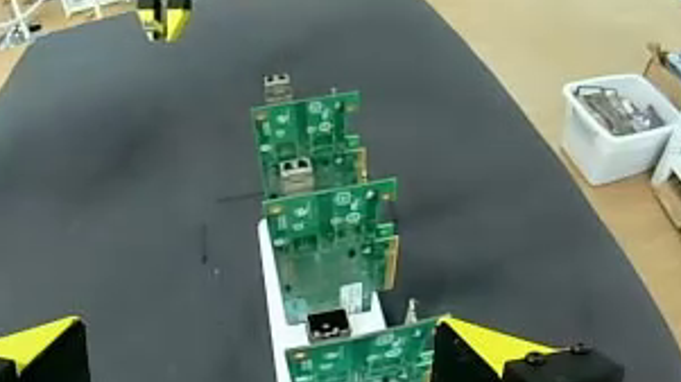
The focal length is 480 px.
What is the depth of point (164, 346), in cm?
32.8
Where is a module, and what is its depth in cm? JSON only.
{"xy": [335, 236], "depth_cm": 24.1}
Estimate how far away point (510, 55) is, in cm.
190.3
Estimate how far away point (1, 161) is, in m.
0.535
